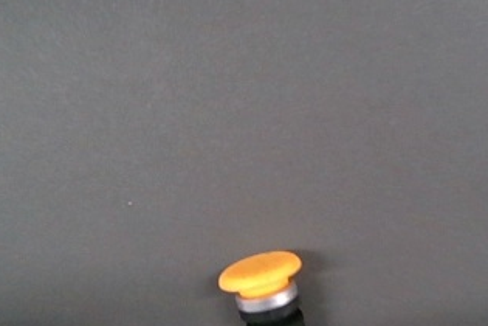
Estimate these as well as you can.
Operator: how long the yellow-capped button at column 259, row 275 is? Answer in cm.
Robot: Roughly 3.8 cm
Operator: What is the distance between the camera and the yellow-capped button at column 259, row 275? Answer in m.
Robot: Roughly 0.271 m
